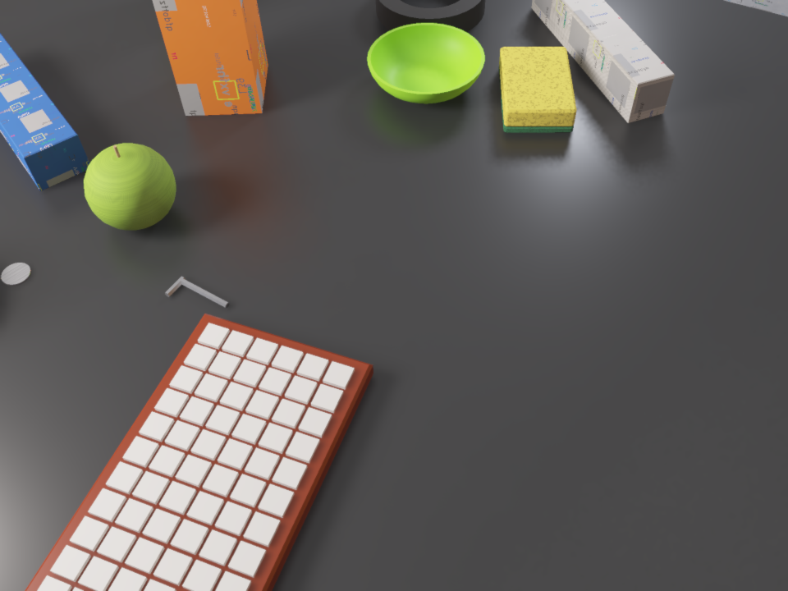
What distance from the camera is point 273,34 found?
81.7cm

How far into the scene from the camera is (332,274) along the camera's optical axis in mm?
621

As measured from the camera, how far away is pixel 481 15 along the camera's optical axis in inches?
32.17

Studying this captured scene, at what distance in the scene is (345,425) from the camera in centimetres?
52.8

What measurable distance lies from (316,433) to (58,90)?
46.2cm

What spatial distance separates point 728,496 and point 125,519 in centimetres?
36.6

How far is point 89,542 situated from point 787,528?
1.358ft

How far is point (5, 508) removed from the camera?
1.676 feet

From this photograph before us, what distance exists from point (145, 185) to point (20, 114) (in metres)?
0.166

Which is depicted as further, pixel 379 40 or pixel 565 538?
pixel 379 40

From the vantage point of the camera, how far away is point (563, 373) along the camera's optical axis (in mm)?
561

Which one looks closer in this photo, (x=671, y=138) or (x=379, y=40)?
(x=671, y=138)

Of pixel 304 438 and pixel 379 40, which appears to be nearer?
pixel 304 438

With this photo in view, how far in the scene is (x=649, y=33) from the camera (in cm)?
80.0

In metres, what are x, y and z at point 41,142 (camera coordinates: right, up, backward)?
(-0.288, 0.125, -0.666)

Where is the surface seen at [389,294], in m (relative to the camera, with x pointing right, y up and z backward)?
(-0.003, 0.001, -0.608)

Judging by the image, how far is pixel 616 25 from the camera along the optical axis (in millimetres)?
737
